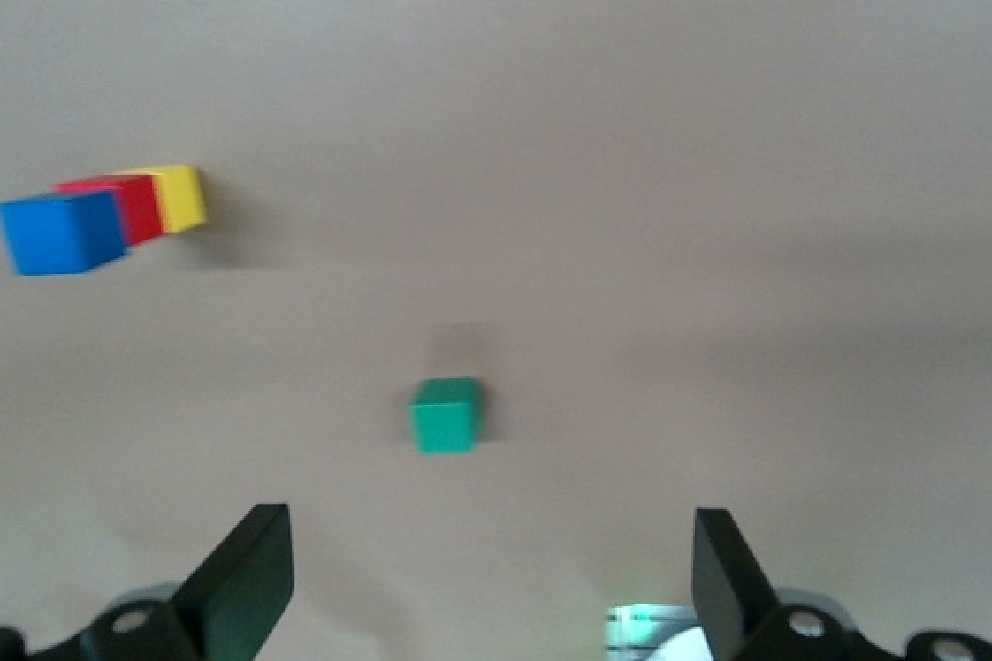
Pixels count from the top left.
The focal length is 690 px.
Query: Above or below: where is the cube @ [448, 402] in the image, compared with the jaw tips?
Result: Above
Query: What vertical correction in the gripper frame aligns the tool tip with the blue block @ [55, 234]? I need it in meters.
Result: 0.054 meters up
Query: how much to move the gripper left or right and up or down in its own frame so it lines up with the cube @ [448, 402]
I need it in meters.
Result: 0.068 meters left, then 0.095 meters down
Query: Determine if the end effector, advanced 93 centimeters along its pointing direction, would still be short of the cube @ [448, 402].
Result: No
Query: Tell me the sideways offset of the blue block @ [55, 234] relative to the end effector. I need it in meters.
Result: 0.311 meters left
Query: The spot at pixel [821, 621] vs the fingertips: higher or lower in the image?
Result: Lower
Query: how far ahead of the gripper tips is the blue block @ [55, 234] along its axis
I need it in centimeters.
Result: Roughly 29.7 centimeters
